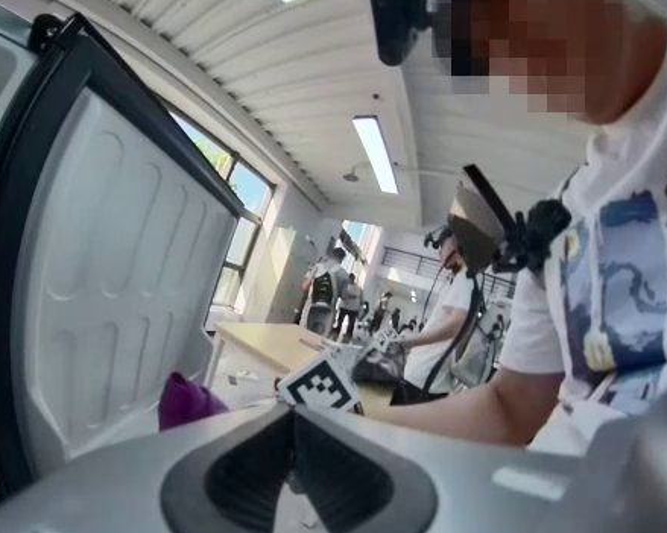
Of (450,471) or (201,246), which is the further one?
(201,246)

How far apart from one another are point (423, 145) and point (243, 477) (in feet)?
8.384

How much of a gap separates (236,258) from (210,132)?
1698 millimetres

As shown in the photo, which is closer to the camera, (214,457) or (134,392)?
(214,457)

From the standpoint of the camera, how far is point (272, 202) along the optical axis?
10.850 ft

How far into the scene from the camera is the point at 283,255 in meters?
3.049

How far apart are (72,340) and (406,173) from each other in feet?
9.395

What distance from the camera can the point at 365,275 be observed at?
4251mm

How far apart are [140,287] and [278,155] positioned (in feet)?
10.109

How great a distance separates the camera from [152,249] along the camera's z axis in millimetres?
219

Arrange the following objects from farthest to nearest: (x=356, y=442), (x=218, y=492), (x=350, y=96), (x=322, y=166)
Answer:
1. (x=322, y=166)
2. (x=350, y=96)
3. (x=356, y=442)
4. (x=218, y=492)

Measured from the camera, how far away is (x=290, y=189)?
3.335 meters

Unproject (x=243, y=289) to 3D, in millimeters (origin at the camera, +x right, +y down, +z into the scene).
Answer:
(-1325, 325, 3226)

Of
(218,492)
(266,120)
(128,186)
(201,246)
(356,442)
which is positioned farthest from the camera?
(266,120)

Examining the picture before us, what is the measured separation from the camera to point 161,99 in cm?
166.7

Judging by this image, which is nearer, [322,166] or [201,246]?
[201,246]

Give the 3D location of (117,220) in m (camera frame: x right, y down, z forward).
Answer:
(-0.198, -0.051, 0.158)

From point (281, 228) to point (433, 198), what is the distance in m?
2.056

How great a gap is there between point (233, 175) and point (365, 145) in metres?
1.780

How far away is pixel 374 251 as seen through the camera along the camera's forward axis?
423.1 centimetres

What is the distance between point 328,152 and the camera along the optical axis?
2.748 meters

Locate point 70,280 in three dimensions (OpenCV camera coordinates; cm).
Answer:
(-21.6, 0.4, 11.6)

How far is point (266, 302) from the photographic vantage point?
9.840 ft
